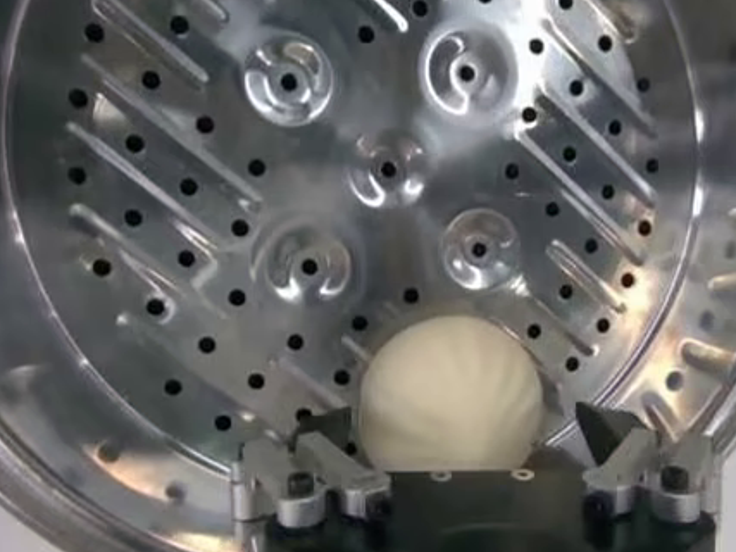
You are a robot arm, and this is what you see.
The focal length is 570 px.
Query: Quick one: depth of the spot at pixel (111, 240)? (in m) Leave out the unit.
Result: 0.235
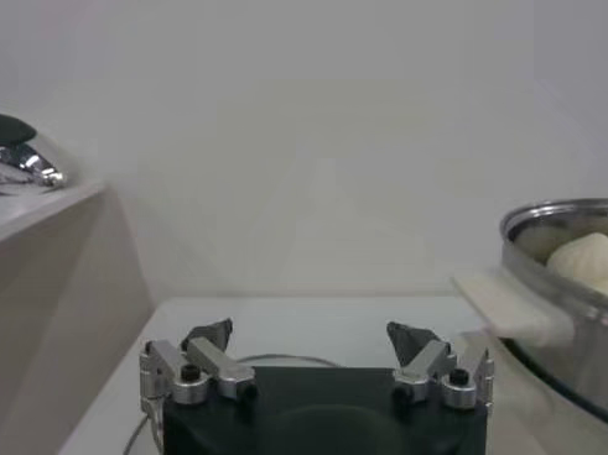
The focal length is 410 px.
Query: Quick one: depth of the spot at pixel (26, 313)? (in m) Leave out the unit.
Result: 0.691
